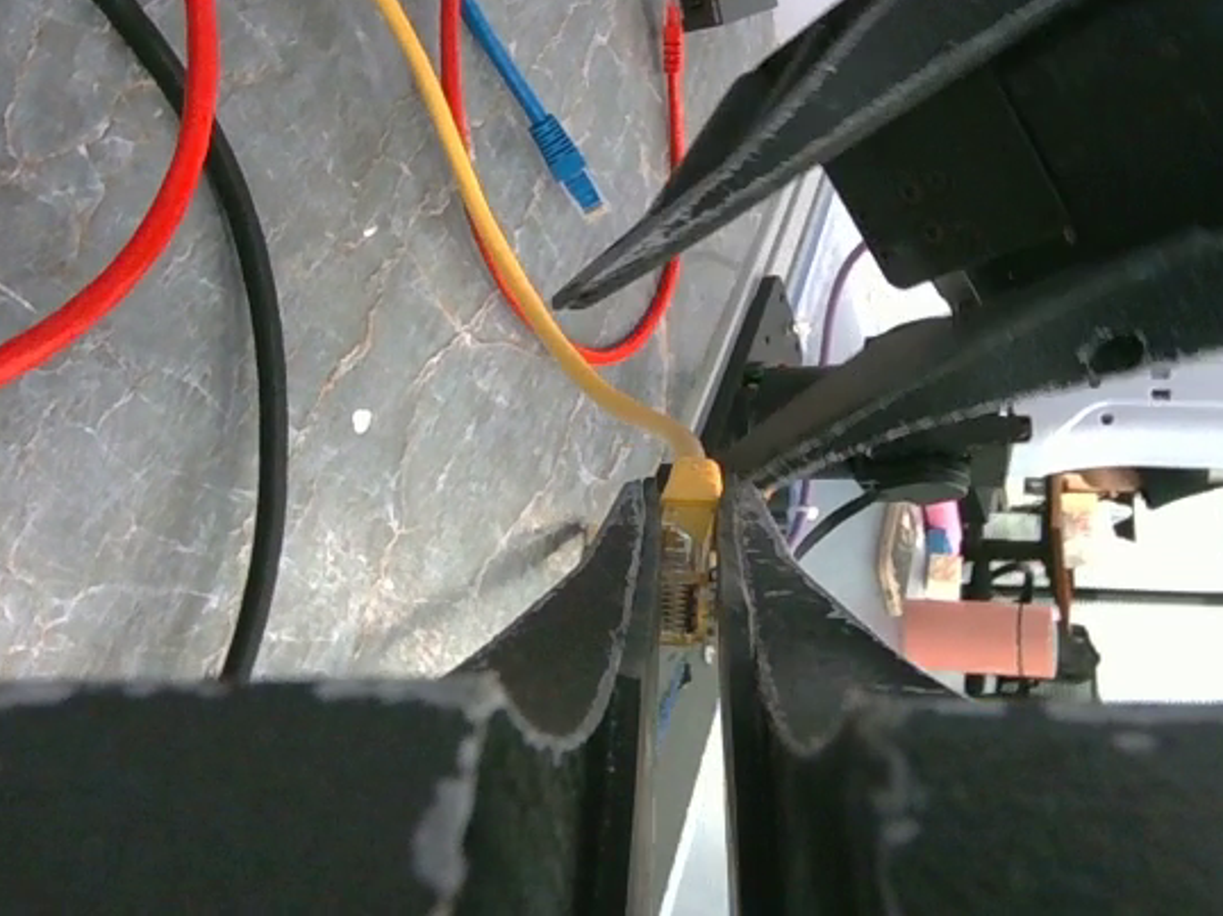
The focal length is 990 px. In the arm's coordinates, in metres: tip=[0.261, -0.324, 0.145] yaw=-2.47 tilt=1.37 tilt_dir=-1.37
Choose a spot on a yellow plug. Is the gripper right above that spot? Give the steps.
Yellow plug: at (692, 494)
Going straight down, the gripper lands at: (96, 513)
Gap right in the picture: about -0.015 m (as if seen from straight overhead; perspective puts the point's pixel right of the landing spot)
Gap up in the picture: about -0.001 m
Picture right, in the arm's axes = (cos(yaw), sin(yaw)) = (cos(-2.47), sin(-2.47)) = (-0.783, -0.622)
Picture up, in the arm's axes = (-sin(yaw), cos(yaw)) = (0.622, -0.783)
Move = gap right * picture right + gap up * picture up = -0.015 * (-0.783, -0.622) + (-0.001) * (0.622, -0.783) = (0.011, 0.010) m
Target = tip + move = (0.261, -0.324) + (0.011, 0.010) = (0.272, -0.314) m
Length of the move = sqrt(0.011^2 + 0.010^2) = 0.015 m
Lined up (within 0.02 m)? 0.015 < 0.02, so yes
